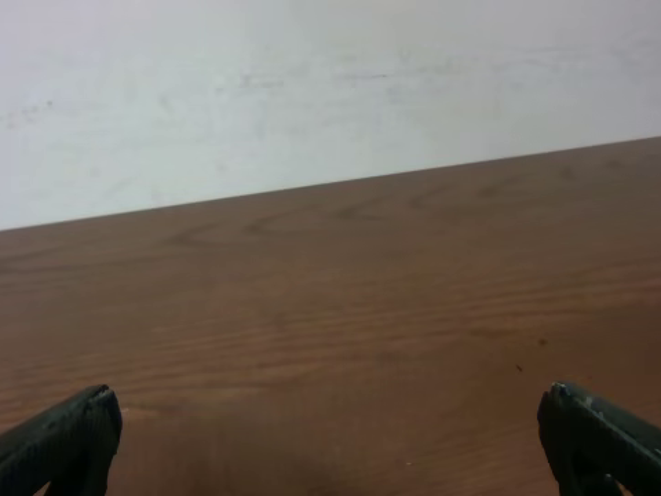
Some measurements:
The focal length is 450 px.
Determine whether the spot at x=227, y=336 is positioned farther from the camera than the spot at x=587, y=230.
No
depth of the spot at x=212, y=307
The spot at x=212, y=307 is at a depth of 39.7 centimeters.
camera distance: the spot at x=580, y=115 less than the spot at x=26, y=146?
No
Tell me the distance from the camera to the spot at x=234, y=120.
The spot at x=234, y=120 lies at roughly 54.2 centimeters from the camera.
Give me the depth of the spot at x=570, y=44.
The spot at x=570, y=44 is at a depth of 61.7 centimeters.
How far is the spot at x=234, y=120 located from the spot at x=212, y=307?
The distance separating the spot at x=234, y=120 and the spot at x=212, y=307 is roughly 25.3 centimeters.
